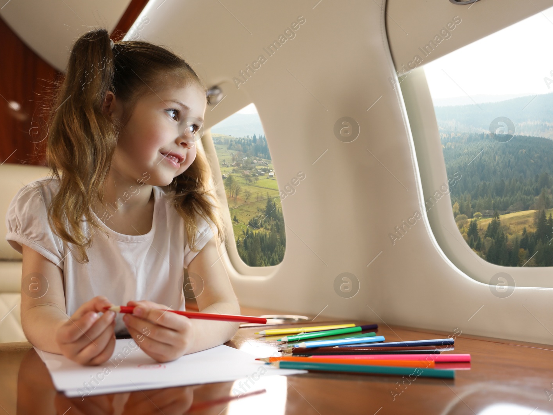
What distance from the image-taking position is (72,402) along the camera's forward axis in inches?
17.5

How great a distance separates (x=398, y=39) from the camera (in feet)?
3.18

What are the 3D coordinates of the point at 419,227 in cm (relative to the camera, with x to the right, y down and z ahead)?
(34, 5, 101)

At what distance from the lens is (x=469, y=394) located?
0.49 m

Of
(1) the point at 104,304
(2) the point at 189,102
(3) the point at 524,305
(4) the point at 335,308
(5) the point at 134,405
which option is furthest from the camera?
(4) the point at 335,308

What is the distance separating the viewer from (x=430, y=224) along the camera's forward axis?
1051 mm

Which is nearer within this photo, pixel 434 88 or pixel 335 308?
pixel 434 88

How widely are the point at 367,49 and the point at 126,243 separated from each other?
0.74 m

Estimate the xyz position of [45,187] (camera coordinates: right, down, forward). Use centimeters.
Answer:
(-53, -4, 95)

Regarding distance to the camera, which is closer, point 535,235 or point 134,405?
point 134,405

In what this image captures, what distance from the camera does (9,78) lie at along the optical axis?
235 centimetres

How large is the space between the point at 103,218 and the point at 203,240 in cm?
24

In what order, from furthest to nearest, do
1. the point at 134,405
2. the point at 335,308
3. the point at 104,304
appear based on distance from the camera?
1. the point at 335,308
2. the point at 104,304
3. the point at 134,405

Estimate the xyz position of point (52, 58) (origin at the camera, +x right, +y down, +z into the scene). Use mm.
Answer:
(-1288, -857, 2389)

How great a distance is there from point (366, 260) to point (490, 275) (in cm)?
31

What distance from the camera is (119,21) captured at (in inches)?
70.2

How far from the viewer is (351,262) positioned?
1.21m

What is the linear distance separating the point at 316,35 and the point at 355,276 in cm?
68

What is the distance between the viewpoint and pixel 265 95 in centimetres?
140

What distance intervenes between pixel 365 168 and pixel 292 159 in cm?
32

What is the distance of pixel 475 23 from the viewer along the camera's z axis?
0.82 meters

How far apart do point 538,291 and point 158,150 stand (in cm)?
82

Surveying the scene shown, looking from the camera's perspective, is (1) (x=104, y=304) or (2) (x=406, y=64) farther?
(2) (x=406, y=64)
